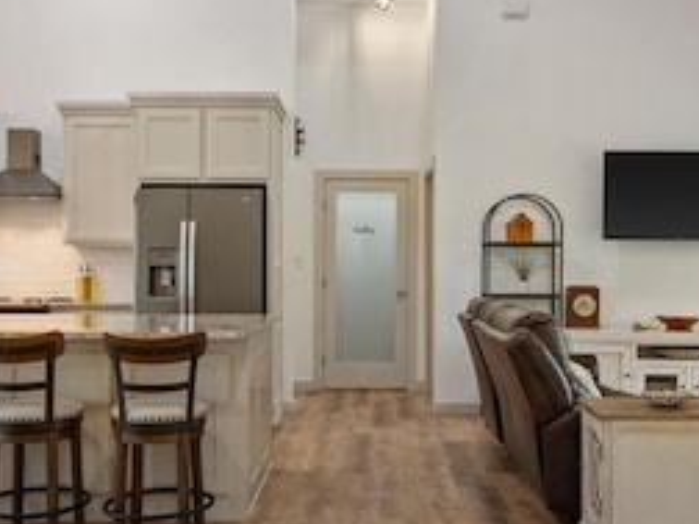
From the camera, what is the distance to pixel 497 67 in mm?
8041

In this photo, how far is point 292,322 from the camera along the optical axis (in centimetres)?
916

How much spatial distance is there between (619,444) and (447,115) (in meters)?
4.70

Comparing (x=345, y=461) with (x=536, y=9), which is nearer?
(x=345, y=461)

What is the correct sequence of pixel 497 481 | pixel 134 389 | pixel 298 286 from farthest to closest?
pixel 298 286, pixel 497 481, pixel 134 389

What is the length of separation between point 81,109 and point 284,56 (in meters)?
1.70

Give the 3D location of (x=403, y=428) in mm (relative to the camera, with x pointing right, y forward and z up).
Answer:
(409, 7211, -1251)

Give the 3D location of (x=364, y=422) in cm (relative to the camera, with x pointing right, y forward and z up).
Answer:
(12, 748, -125)

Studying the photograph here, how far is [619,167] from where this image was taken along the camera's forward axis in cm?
782

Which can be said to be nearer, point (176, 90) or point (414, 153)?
point (176, 90)

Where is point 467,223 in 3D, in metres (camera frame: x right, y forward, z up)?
(0.99, 8.02, 0.32)

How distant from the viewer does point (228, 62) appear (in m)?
8.04

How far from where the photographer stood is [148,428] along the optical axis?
13.4ft

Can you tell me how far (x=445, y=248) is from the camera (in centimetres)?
800

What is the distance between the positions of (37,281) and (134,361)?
4.13 metres

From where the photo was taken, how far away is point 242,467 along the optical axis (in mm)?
4568

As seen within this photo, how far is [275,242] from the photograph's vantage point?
7.34m

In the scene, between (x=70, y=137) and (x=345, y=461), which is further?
(x=70, y=137)

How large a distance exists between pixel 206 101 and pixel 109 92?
118 cm

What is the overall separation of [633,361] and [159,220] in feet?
12.5

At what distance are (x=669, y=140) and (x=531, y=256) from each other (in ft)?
4.98

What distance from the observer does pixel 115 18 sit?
26.5 ft

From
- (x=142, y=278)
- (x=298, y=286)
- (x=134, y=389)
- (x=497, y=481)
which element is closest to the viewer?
(x=134, y=389)
